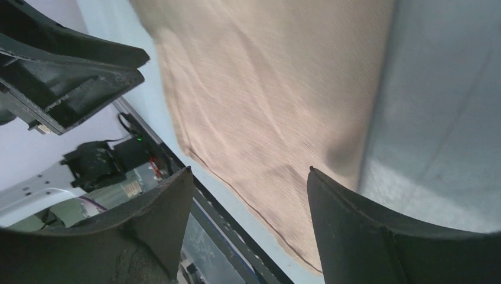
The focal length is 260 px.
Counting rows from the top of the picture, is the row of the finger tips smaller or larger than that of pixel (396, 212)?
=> The row number is smaller for the finger tips.
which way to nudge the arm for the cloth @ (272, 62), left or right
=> Going by the photo, right.
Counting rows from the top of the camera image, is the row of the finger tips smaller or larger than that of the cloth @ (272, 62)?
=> The row number is larger for the finger tips.
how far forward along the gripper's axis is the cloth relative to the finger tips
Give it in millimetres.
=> 64mm along the approach axis.
